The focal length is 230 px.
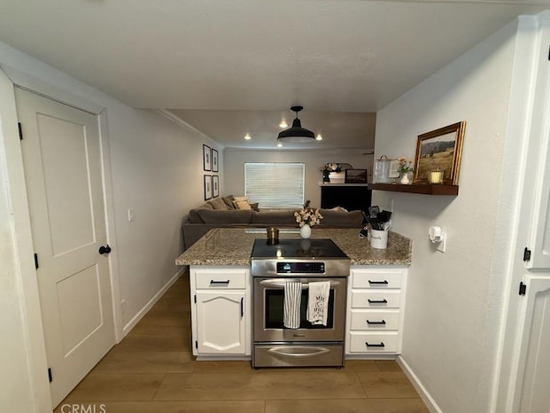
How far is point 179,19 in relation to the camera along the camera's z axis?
980 mm

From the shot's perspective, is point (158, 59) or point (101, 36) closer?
point (101, 36)

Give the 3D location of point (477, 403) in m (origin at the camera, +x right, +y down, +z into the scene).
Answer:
(1.03, 1.00, 1.17)

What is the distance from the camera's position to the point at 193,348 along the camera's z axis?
1.89m

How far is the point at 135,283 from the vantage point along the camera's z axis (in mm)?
2398

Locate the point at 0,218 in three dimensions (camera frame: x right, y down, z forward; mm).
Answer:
(-1397, 61, 1191)

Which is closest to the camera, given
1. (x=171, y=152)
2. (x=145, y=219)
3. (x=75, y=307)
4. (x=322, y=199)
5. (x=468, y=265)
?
(x=468, y=265)

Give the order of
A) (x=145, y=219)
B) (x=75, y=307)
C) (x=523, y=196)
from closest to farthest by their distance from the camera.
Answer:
(x=523, y=196)
(x=75, y=307)
(x=145, y=219)

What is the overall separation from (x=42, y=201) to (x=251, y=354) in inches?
70.2

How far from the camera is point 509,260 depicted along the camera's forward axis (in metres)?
1.08

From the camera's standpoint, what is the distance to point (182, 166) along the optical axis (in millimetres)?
3657

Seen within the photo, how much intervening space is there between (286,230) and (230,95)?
156 centimetres

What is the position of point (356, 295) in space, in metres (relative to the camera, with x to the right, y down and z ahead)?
(0.65, 0.71, 1.83)

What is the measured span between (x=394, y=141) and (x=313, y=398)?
82.3 inches

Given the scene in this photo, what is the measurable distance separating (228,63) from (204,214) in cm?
264

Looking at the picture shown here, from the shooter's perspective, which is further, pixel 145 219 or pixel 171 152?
pixel 171 152

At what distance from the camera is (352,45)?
1163 millimetres

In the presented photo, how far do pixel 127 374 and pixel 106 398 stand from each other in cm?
19

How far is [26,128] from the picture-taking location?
1.31 m

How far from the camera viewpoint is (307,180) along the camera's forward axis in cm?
670

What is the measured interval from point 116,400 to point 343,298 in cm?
171

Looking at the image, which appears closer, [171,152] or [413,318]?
[413,318]

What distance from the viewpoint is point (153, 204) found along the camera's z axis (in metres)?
2.77
